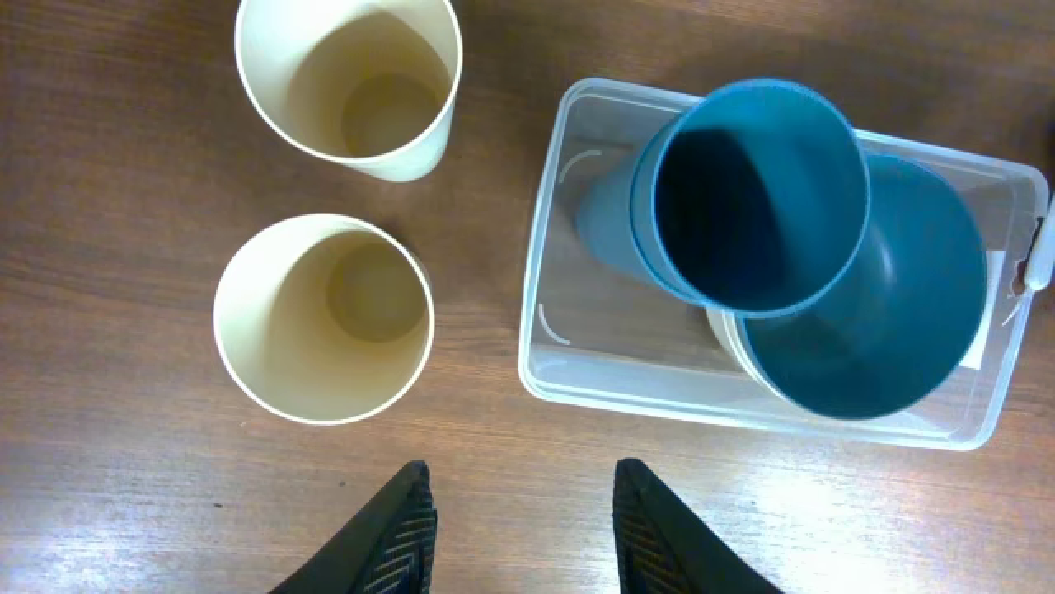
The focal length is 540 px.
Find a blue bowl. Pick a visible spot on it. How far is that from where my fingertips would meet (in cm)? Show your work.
Where the fingertips would meet: pixel (523, 487), depth: about 9.5 cm
Blue bowl: pixel (854, 355), depth: about 38.7 cm
Ahead = object depth - fingertip depth = 38.7 - 9.5 = 29.2 cm
Right of the fingertips: about 23.8 cm
Down from the fingertips: about 0.8 cm
Straight-line distance = sqrt(ahead^2 + right^2 + down^2) = sqrt(29.2^2 + 23.8^2 + 0.8^2) = 37.7 cm
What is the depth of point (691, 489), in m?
0.43
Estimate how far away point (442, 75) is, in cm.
30.7
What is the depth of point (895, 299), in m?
0.38
